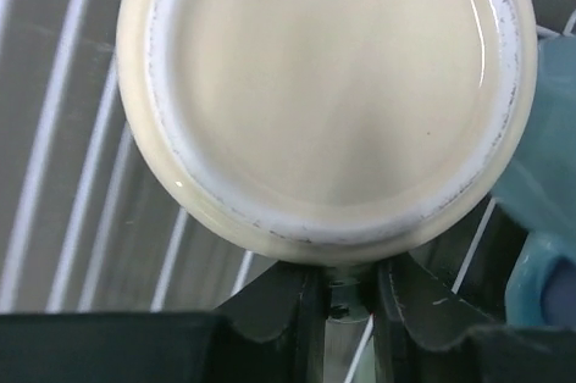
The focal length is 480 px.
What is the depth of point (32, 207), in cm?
21.5
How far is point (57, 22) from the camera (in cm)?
20.0
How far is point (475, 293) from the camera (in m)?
0.215
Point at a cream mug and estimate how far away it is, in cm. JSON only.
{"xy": [328, 32], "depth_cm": 9.2}
